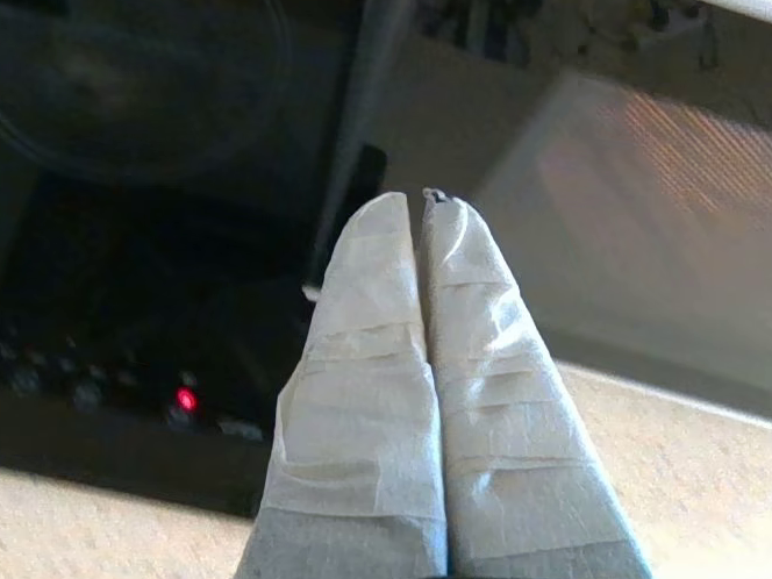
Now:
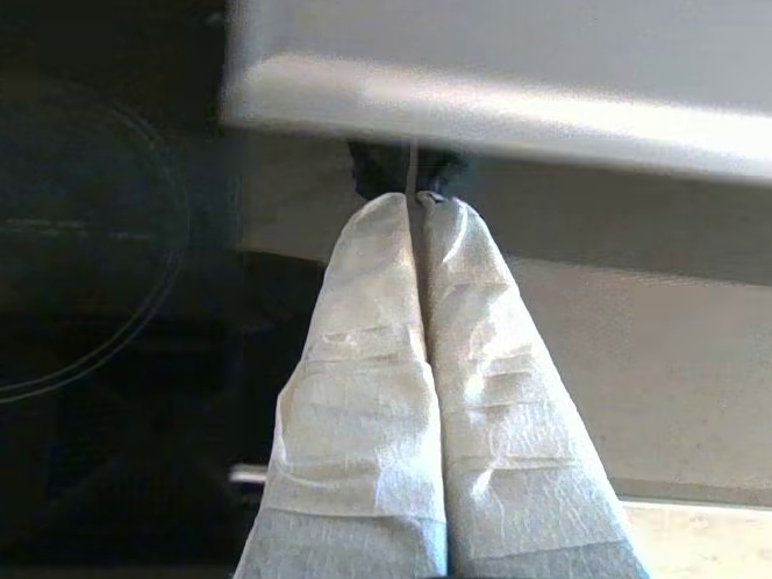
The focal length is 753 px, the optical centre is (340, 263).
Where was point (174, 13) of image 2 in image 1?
out of view
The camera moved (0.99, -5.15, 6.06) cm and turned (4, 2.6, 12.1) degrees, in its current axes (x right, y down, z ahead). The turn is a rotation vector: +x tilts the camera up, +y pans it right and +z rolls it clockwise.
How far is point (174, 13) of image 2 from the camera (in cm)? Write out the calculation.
Same point in image 1: out of view, so can't triangulate
Depth by eye ≈ 42.0 cm
